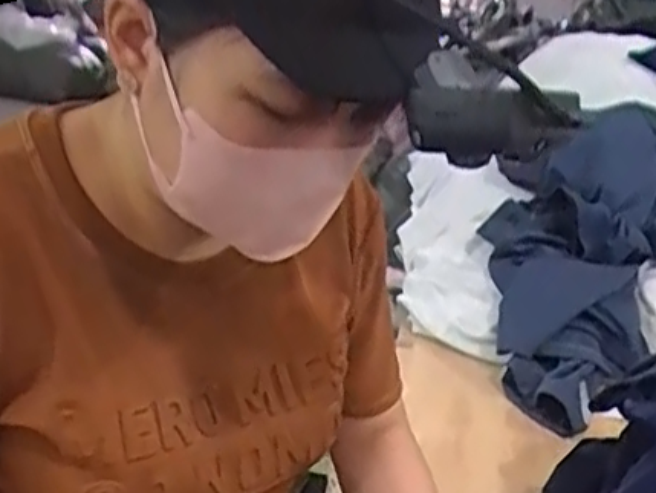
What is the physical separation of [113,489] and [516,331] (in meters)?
0.697

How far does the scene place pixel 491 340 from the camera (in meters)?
1.166

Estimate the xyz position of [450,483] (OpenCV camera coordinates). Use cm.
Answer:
(12.2, 23.5, 86.5)

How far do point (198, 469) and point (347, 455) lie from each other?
0.624ft

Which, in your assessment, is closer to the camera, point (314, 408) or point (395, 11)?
point (395, 11)

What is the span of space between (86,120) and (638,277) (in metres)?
0.913

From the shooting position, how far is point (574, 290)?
1140 mm

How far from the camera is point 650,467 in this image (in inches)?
26.37

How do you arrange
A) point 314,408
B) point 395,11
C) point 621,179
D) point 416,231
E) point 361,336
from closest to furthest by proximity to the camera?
point 395,11, point 314,408, point 361,336, point 621,179, point 416,231

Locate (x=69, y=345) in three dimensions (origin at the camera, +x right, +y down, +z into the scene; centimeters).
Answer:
(-15.4, 5.9, 51.9)

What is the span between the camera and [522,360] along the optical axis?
107.6 centimetres

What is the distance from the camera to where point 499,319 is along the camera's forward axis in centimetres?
112.9

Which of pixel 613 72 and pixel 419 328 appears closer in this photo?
pixel 419 328

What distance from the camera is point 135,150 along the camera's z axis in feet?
1.776

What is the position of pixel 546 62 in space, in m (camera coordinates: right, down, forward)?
(0.406, -0.342, 1.617)

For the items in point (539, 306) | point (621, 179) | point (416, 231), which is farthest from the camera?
point (416, 231)

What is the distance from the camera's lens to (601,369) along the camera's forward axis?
42.44 inches

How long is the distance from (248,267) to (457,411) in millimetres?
551

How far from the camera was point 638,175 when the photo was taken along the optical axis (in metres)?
1.259

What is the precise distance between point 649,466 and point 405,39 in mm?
437

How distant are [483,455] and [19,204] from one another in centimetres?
62.7

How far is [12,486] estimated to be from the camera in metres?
0.533

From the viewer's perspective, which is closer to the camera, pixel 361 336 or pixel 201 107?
pixel 201 107
